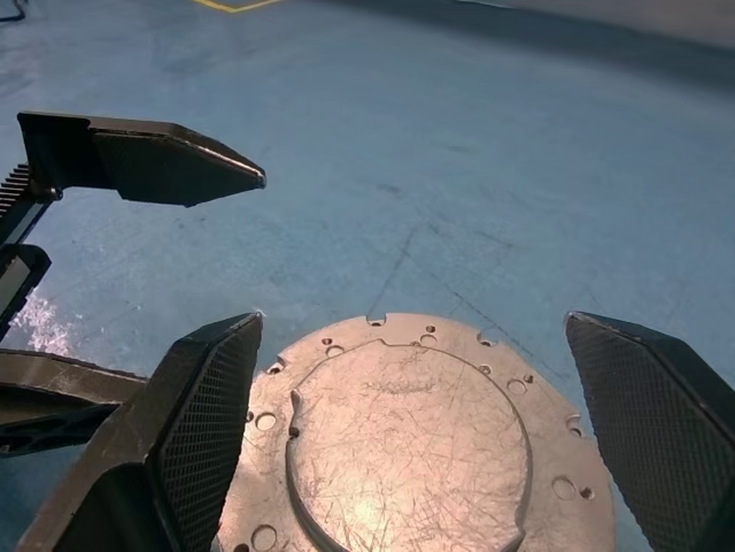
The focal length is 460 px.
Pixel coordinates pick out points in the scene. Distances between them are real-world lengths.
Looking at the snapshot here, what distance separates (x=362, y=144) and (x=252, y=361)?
0.244 m

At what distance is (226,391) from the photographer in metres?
0.081

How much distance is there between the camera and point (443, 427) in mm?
113

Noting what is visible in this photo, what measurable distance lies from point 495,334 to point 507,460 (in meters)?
0.089

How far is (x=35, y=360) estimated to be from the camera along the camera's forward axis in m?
0.105

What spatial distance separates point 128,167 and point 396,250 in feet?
0.418

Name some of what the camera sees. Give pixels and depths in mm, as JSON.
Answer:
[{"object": "plain scratched lid", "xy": [408, 443], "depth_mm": 110}]

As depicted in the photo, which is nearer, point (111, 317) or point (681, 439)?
point (681, 439)

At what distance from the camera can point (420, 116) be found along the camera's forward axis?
34.6cm

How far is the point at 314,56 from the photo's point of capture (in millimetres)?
454

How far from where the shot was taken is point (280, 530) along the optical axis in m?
0.099

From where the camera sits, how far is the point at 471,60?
44.4 centimetres

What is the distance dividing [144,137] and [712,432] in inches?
5.77

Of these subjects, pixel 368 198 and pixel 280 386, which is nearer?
pixel 280 386

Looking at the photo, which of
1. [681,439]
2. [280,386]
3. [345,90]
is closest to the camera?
[681,439]

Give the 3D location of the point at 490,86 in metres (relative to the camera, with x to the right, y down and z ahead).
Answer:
(0.110, -0.163, 0.390)

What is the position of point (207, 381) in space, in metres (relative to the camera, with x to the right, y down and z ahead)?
(-0.025, 0.017, 0.072)

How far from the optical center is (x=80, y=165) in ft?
0.460
